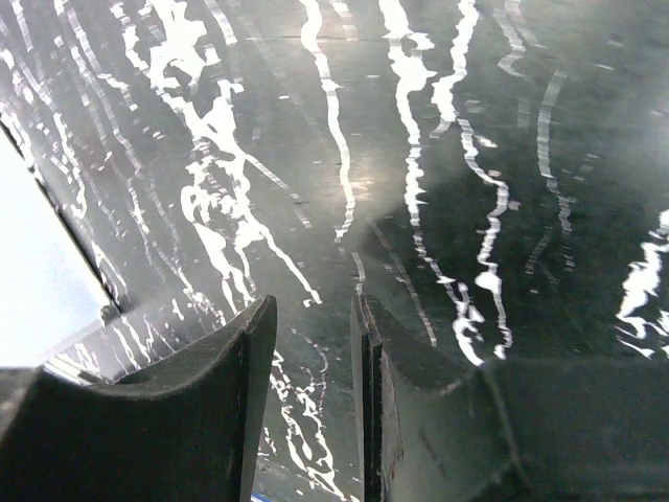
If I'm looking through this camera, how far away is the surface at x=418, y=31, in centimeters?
11.0
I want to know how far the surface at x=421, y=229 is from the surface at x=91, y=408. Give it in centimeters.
11.4
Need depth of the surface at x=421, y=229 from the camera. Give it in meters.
0.139
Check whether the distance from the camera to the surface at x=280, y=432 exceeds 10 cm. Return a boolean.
True
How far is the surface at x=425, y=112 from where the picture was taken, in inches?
4.7
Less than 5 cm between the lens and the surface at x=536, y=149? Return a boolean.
False
